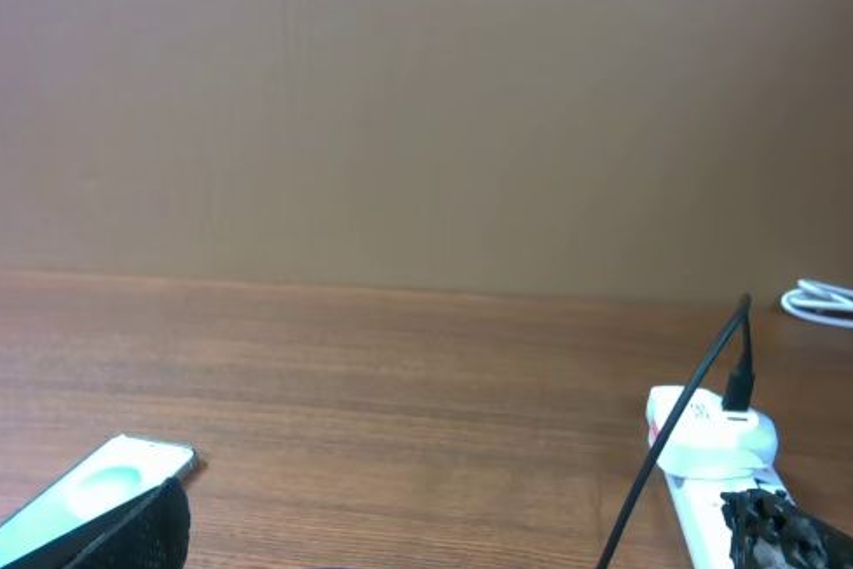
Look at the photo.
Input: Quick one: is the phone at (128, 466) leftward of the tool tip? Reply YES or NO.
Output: YES
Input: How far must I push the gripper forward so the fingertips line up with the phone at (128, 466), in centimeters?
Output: 21 cm
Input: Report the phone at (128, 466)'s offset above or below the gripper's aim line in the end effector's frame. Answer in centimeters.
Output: 17 cm down
